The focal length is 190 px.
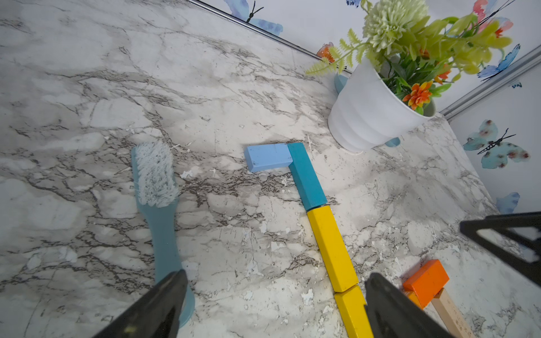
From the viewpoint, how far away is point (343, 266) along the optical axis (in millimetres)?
223

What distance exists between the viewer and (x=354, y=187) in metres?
0.309

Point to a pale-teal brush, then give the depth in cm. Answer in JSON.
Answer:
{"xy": [158, 187], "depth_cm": 18.0}

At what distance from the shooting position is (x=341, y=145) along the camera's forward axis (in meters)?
0.337

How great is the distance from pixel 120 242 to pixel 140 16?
301mm

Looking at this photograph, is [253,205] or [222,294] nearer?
[222,294]

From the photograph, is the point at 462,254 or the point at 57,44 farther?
the point at 462,254

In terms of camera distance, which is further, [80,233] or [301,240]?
[301,240]

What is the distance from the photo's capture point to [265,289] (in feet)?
0.638

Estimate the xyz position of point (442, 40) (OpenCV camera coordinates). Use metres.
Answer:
(0.172, -0.126, 0.193)

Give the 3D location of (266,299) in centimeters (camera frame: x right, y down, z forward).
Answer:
(-0.7, 12.0, 19.1)

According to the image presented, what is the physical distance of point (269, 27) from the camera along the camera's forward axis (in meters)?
0.418

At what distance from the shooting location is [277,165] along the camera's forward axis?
252 millimetres

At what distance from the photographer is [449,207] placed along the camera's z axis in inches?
15.79

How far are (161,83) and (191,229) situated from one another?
0.182 meters

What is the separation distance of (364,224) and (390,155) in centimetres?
18.4

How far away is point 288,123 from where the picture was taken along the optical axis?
310 millimetres

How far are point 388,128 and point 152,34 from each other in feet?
1.177
